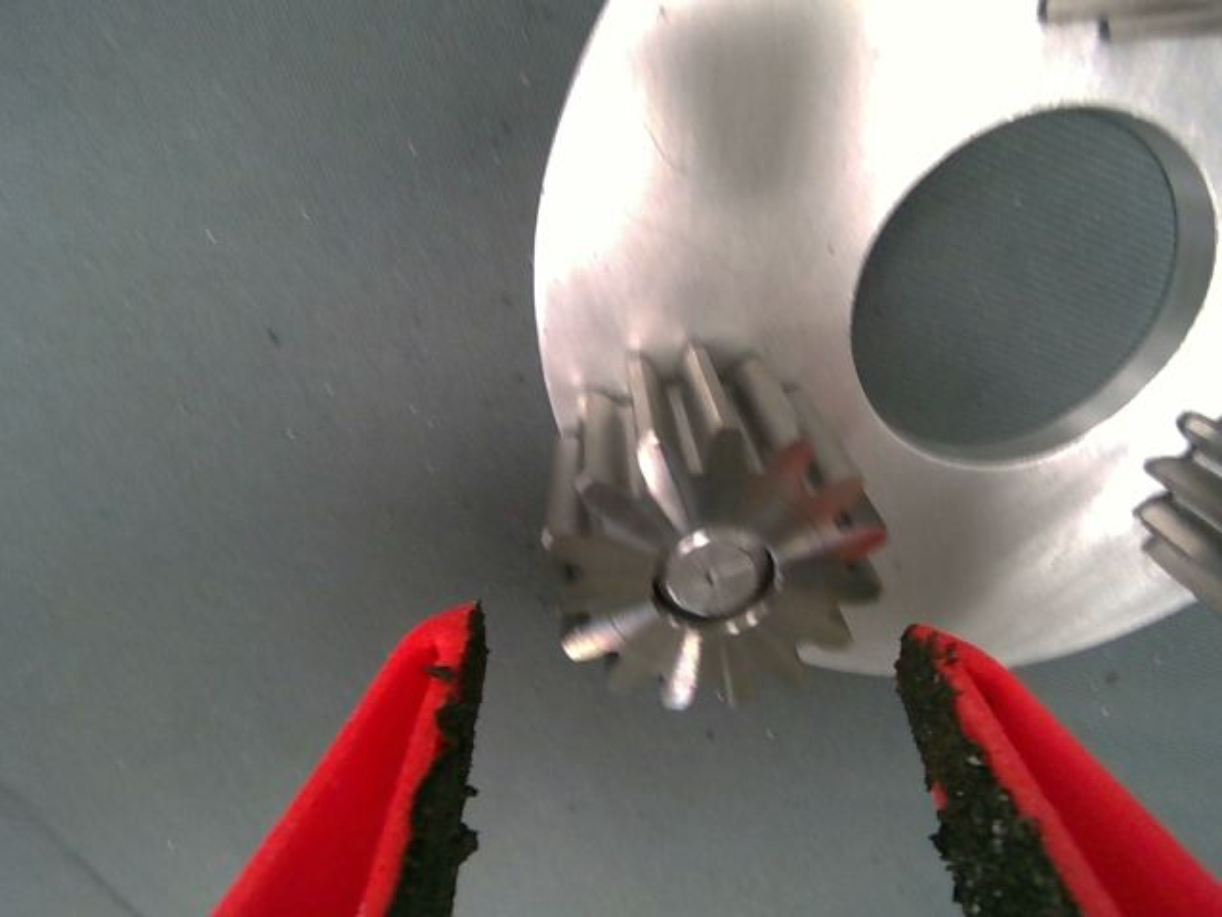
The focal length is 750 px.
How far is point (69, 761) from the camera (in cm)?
15.1
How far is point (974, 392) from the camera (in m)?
0.119
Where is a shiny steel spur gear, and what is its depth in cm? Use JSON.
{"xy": [715, 526], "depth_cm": 9.1}
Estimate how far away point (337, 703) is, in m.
0.147
